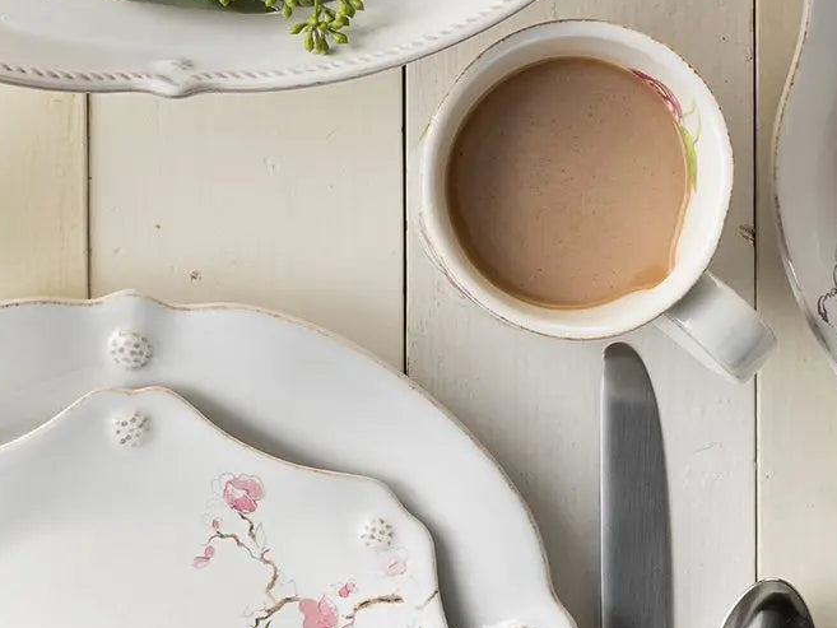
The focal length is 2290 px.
**Please work out how wide the white coffee cup is.**
85 mm

**how far away is the white coffee cup from the camera in this shot**
637 mm

